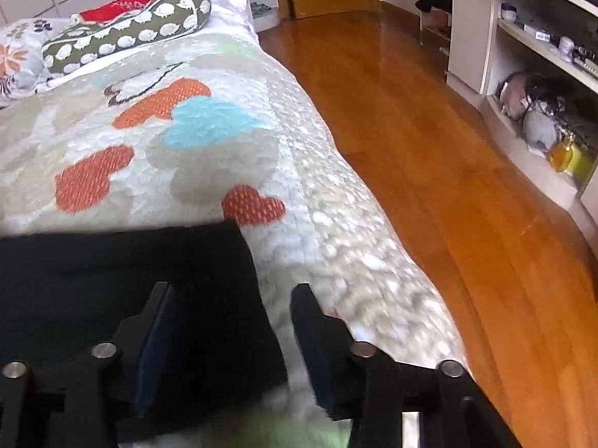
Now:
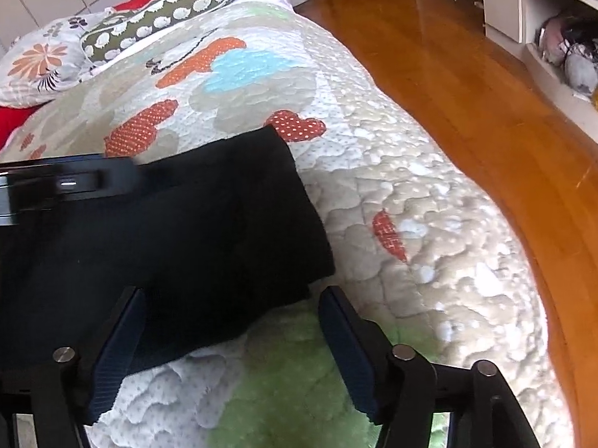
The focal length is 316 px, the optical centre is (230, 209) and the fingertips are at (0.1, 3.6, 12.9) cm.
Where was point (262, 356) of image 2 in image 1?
out of view
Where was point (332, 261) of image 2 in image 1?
[284, 369]
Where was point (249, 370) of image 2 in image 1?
out of view
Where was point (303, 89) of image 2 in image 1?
[265, 157]
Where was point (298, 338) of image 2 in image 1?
[251, 438]
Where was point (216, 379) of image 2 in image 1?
out of view
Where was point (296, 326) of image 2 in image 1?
[250, 425]
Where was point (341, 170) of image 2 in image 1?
[297, 264]
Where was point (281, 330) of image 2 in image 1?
[234, 431]
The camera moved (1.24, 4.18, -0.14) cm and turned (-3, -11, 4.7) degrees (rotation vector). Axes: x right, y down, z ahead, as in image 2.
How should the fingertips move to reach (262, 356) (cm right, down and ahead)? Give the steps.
Match in image 1: out of view, so can't triangulate
Estimated depth ~ 11.2 cm
Right of the camera ~ 1.2 cm
Down from the camera ~ 5.7 cm
From the fingertips = (right, down, depth) - fingertips = (1.2, 5.7, 11.2) - (0.1, 3.6, 12.9) = (1.1, 2.1, -1.7) cm
If I closed now, would that point be between the fingertips? maybe
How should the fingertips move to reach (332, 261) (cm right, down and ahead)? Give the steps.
Match in image 1: (284, 369)
Lens distortion: too large to triangulate
Estimated depth ~ 13.1 cm
Right of the camera ~ 4.4 cm
Down from the camera ~ 2.2 cm
From the fingertips = (right, down, depth) - fingertips = (4.4, 2.2, 13.1) - (0.1, 3.6, 12.9) = (4.3, -1.4, 0.2) cm
If I closed now, would that point be between the fingertips? maybe
